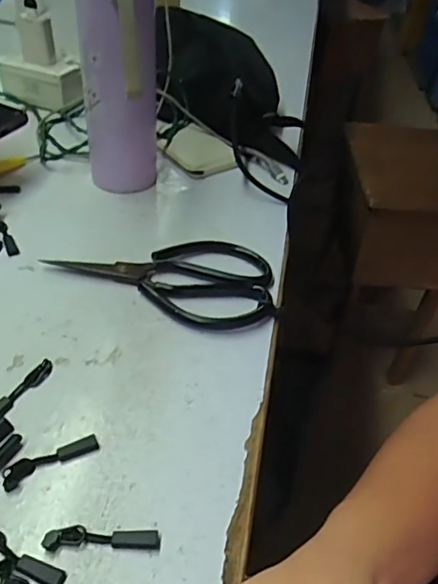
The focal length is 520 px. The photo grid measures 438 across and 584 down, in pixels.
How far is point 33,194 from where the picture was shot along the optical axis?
19.15 inches

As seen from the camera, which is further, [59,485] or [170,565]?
[59,485]

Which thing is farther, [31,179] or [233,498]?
[31,179]

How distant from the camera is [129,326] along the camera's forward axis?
0.377 m

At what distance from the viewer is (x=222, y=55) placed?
580 mm

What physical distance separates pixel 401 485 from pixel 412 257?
2.807 feet

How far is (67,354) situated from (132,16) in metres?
0.243

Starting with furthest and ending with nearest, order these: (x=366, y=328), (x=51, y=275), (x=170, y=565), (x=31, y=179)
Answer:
(x=366, y=328) > (x=31, y=179) > (x=51, y=275) > (x=170, y=565)

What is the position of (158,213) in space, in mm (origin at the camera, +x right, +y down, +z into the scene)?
(-58, -74, 491)

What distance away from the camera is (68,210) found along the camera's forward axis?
469 millimetres

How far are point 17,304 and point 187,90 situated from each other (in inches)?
12.62

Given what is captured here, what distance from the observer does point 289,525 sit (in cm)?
72.6

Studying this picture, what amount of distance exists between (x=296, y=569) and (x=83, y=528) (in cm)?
11.6

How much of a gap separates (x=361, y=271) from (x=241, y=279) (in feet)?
2.405

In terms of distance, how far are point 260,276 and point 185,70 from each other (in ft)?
0.926

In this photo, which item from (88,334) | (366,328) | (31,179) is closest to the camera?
(88,334)

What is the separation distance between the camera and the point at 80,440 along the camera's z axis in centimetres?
30.2

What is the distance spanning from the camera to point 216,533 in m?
0.270

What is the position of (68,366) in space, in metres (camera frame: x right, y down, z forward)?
(-0.101, 0.051, 0.345)

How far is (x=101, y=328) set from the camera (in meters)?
0.371

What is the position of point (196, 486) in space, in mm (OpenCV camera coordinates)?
(-13, 110, 287)

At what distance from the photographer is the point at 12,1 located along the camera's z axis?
789mm

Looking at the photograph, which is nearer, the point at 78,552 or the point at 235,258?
the point at 78,552
